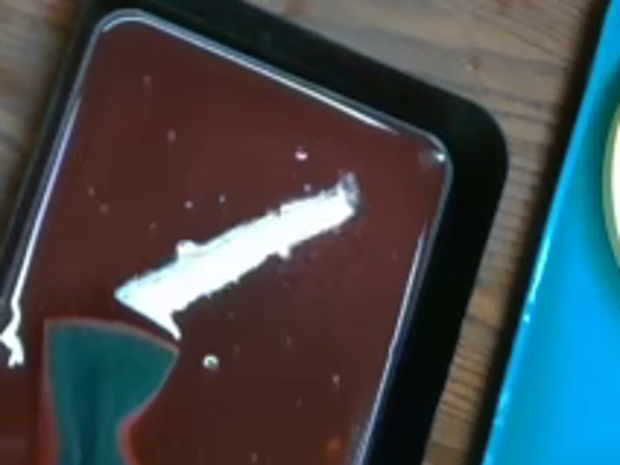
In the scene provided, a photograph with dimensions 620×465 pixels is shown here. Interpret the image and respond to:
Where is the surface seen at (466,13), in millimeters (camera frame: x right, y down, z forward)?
(73, -103, 458)

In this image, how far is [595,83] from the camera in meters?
0.468

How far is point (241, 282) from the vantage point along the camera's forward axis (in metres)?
0.406

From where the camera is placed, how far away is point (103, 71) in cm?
39.2

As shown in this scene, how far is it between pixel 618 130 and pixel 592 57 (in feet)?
0.132

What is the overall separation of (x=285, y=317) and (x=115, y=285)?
75 millimetres

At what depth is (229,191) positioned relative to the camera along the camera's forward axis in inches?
16.03

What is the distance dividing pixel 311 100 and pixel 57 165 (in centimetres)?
11.4

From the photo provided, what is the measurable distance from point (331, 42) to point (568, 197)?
5.87 inches

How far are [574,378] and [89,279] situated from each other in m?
0.237

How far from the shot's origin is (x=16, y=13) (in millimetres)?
386

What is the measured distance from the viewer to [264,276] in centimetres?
41.0

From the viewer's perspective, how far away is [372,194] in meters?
0.430

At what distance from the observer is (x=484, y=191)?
0.428 metres

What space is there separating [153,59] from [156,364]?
4.97 inches

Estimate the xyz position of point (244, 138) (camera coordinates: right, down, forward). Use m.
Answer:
(-0.029, -0.039, 0.411)

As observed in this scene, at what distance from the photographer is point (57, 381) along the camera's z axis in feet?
1.232

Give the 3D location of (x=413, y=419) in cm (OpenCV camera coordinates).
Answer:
(4.6, 8.4, 42.0)
